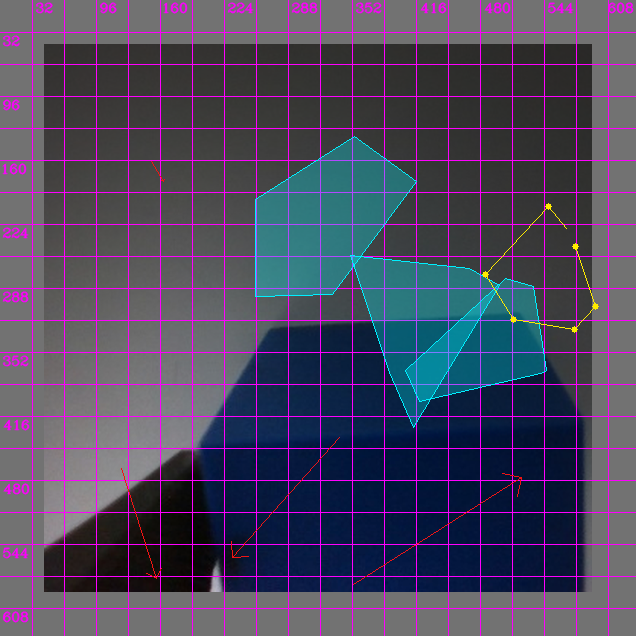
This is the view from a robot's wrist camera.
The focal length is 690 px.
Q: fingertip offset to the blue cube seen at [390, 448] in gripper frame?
Left: 0.2 inches / up: 0.9 inches / back: 0.8 inches
